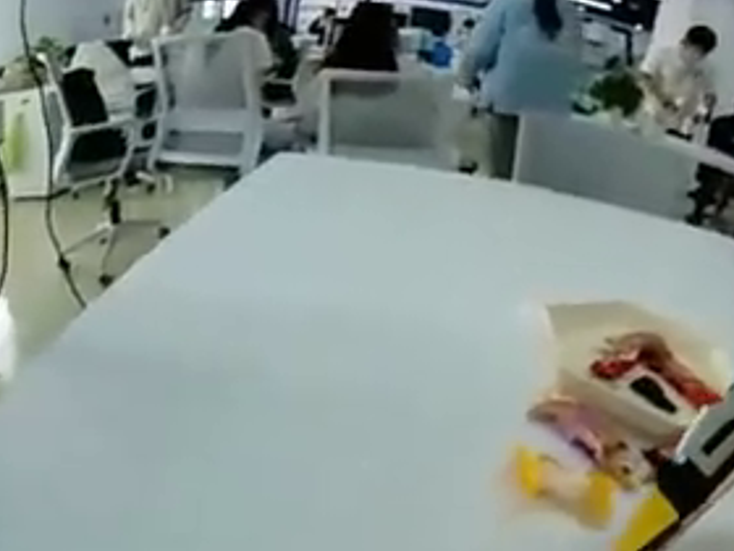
- Which is closest to the camera between the yellow packet at <562, 481> and the spot at <51, 415>?
- the yellow packet at <562, 481>
- the depth at the spot at <268, 358>, in cm?
- 47.1 centimetres
- depth of the spot at <381, 507> relative to the spot at <682, 449>, how much more
Give it in cm.
- 9.3 centimetres
- Could you estimate how far the spot at <95, 465> is from the camera, in cm?
- 34.0 centimetres
- How much is the distance from the spot at <347, 526> to the yellow packet at <562, 481>, in cm?
- 14.3 centimetres
